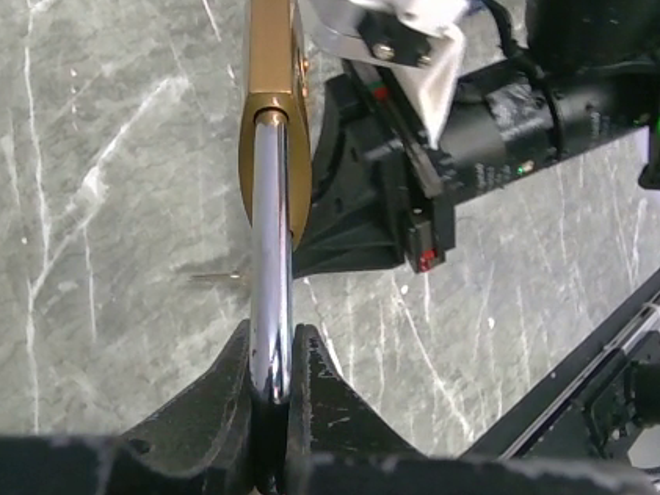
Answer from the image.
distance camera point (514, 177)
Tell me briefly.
From where the picture was taken, point (514, 177) is about 287 millimetres away.
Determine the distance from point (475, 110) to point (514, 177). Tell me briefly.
A string stretched from point (475, 110) to point (514, 177) would measure 38 millimetres.
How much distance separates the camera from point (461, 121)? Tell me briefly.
The depth of point (461, 121) is 270 millimetres.
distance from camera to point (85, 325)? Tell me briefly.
The camera sees point (85, 325) at a depth of 298 millimetres.
